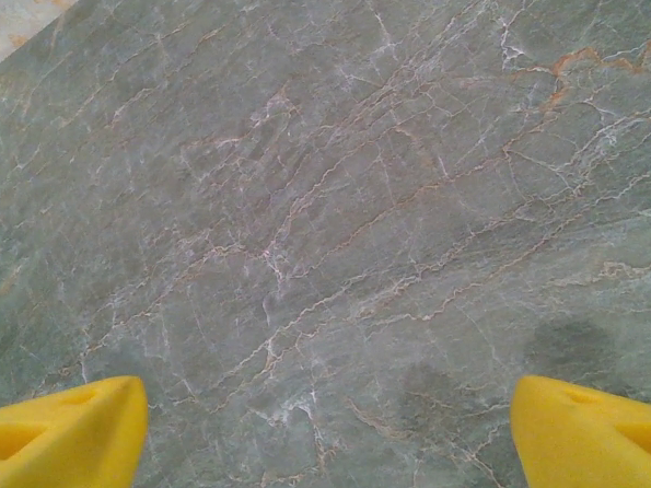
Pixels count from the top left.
Need the closer of the spot at (73, 341) and the spot at (608, 146) to the camera.
spot at (608, 146)

Need the closer of the spot at (423, 481) and the spot at (252, 206) to the camera.
spot at (423, 481)

Need the closer of the spot at (599, 250) and the spot at (456, 199) to the camera.
spot at (599, 250)

